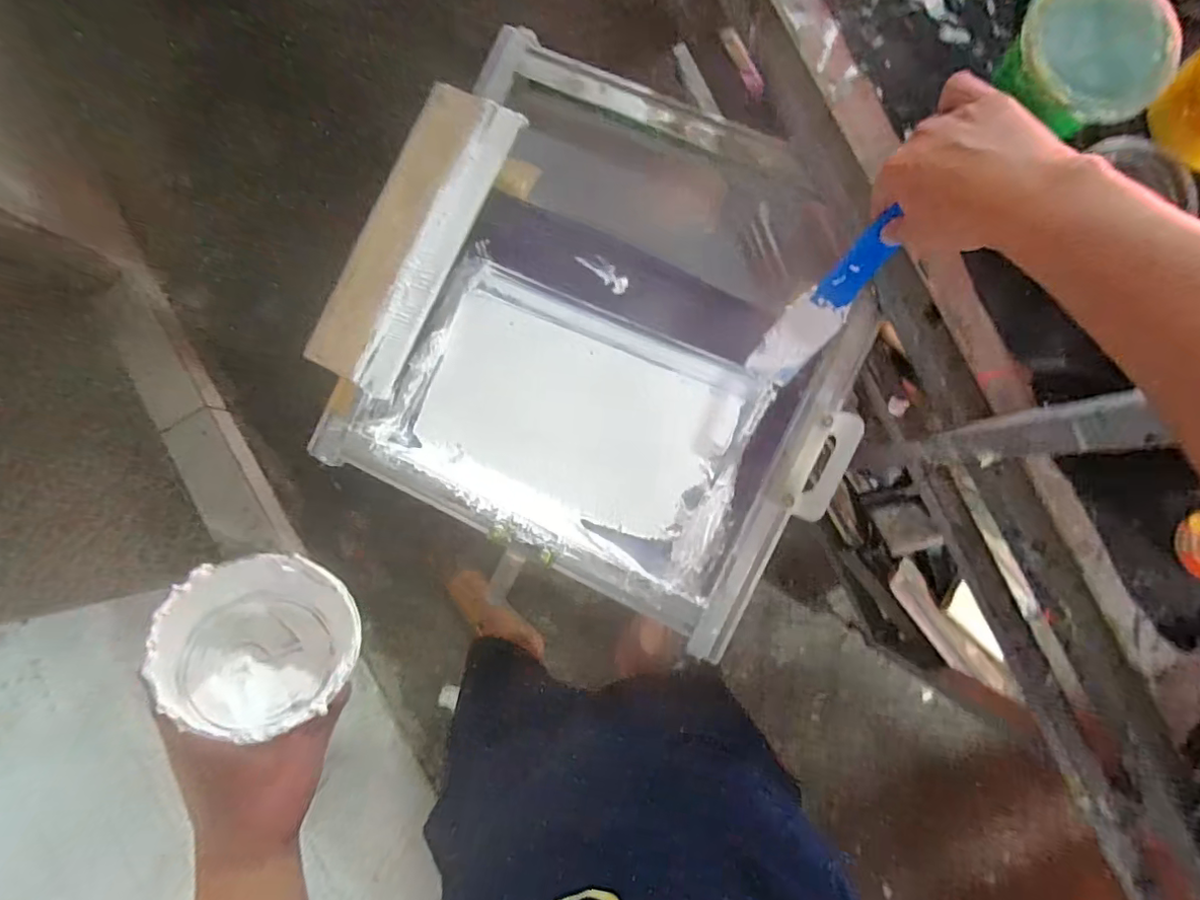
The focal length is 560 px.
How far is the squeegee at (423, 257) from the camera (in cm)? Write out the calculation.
Endpoints: (484, 98), (342, 379)
True span ≈ 35.6 cm
Span in the image = √((484 − 342)² + (379 − 98)²) = 315 px
Distance from the camera = focal length × true span / span in the image = 560 × 35.6 / 315 = 63.3 cm
